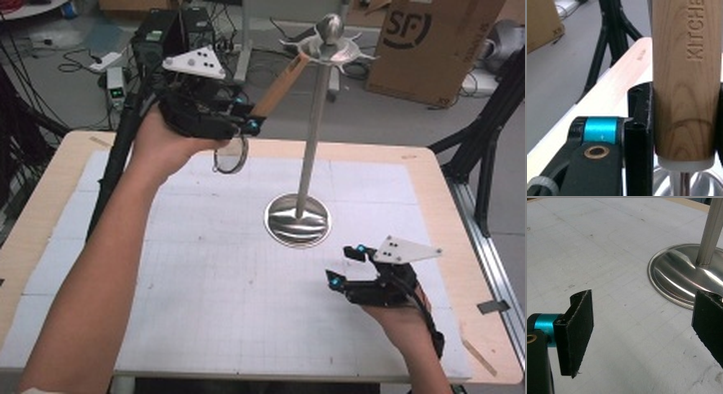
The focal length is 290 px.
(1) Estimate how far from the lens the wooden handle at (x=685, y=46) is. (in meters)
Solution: 0.09 m
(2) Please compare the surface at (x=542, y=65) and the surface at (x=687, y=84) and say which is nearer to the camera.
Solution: the surface at (x=687, y=84)
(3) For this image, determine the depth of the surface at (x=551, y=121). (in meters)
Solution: 1.41 m
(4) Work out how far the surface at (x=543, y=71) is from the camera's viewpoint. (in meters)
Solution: 1.71 m
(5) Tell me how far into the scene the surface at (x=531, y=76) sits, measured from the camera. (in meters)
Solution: 1.69 m
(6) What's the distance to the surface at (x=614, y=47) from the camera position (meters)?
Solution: 1.52 m
